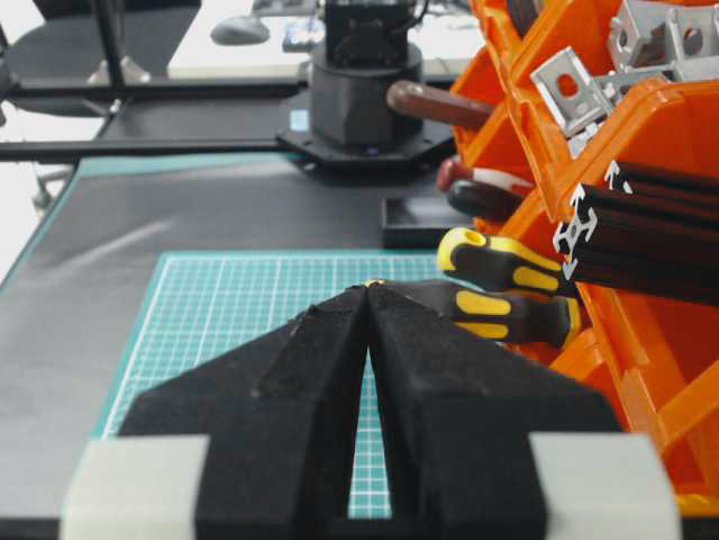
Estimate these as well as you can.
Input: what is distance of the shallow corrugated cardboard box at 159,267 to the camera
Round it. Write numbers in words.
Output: Shallow corrugated cardboard box not visible.
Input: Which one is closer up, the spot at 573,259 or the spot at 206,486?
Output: The spot at 206,486.
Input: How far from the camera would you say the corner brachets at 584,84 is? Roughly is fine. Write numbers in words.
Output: Two hundred seventy millimetres.
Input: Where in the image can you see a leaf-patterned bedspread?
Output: No leaf-patterned bedspread in view.
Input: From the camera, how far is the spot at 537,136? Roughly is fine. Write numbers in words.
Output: Two hundred eighty-five millimetres.
